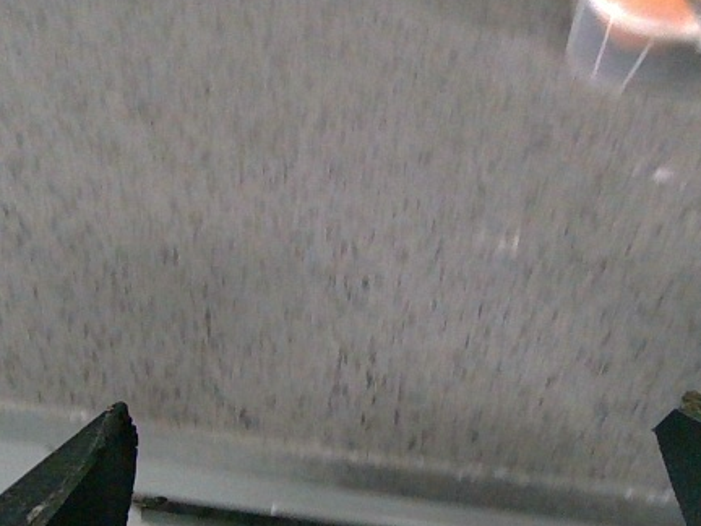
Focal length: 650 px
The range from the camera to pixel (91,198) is 21.8 centimeters.
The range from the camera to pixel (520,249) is 20.8 centimeters.
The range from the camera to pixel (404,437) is 17.5 centimeters.
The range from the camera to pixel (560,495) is 16.9 centimeters.
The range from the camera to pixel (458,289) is 20.0 centimeters.
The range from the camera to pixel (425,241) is 20.9 centimeters.
